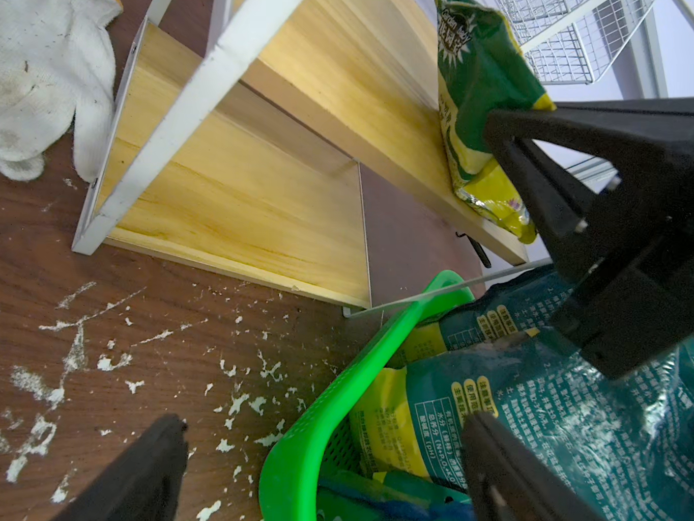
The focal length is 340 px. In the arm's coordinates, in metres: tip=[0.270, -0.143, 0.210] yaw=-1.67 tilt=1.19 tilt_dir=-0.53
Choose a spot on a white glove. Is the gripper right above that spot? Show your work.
White glove: at (28, 44)
Going straight down, the gripper lands at: (93, 443)
Offset right in the picture ≈ -0.119 m
Offset up in the picture ≈ 0.228 m
Picture right, in the arm's axes = (cos(yaw), sin(yaw)) = (cos(-1.67), sin(-1.67)) = (-0.099, -0.995)
Picture up, in the arm's axes = (-sin(yaw), cos(yaw)) = (0.995, -0.099)
Move = offset right · picture right + offset up · picture up = -0.119 · (-0.099, -0.995) + 0.228 · (0.995, -0.099) = (0.239, 0.096) m
New position = tip + move = (0.270, -0.143) + (0.239, 0.096) = (0.509, -0.047) m
Length of the move = √(0.239² + 0.096²) = 0.258 m
Lined up (within 0.02 m)? 0.258 ≥ 0.02, so no
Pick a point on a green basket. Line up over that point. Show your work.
Green basket: at (316, 442)
Going straight down, the gripper lands at: (93, 443)
Offset right in the picture ≈ 0.099 m
Offset up in the picture ≈ 0.000 m
Picture right, in the arm's axes = (cos(yaw), sin(yaw)) = (cos(-1.67), sin(-1.67)) = (-0.099, -0.995)
Picture up, in the arm's axes = (-sin(yaw), cos(yaw)) = (0.995, -0.099)
Move = offset right · picture right + offset up · picture up = 0.099 · (-0.099, -0.995) + 0.000 · (0.995, -0.099) = (-0.010, -0.099) m
New position = tip + move = (0.270, -0.143) + (-0.010, -0.099) = (0.260, -0.242) m
Length of the move = √((-0.010)² + (-0.099)²) = 0.100 m
Lined up to begin with (within 0.02 m)? 0.100 ≥ 0.02, so no
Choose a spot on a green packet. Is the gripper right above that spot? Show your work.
Green packet: at (486, 80)
Going straight down, the gripper lands at: (93, 443)
Offset right in the picture ≈ 0.046 m
Offset up in the picture ≈ 0.129 m
Picture right, in the arm's axes = (cos(yaw), sin(yaw)) = (cos(-1.67), sin(-1.67)) = (-0.099, -0.995)
Picture up, in the arm's axes = (-sin(yaw), cos(yaw)) = (0.995, -0.099)
Move = offset right · picture right + offset up · picture up = 0.046 · (-0.099, -0.995) + 0.129 · (0.995, -0.099) = (0.124, -0.059) m
New position = tip + move = (0.270, -0.143) + (0.124, -0.059) = (0.394, -0.202) m
Length of the move = √(0.124² + (-0.059)²) = 0.137 m
Lined up (within 0.02 m)? 0.137 ≥ 0.02, so no
